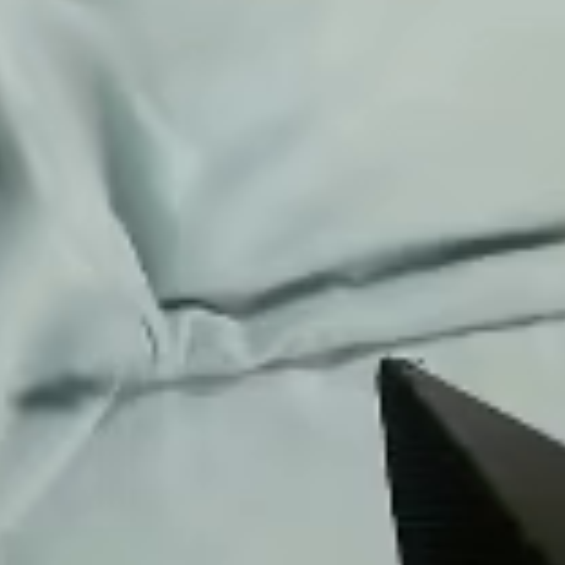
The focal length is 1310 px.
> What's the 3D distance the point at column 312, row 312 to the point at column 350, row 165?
Approximately 0.048 meters.
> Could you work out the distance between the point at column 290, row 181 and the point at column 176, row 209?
Approximately 0.042 meters.
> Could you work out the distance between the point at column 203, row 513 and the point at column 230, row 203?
Approximately 0.089 meters.
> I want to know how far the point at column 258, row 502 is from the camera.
Approximately 0.389 meters.
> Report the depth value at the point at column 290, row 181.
Approximately 0.395 meters.
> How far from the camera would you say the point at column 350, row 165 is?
Approximately 0.409 meters.
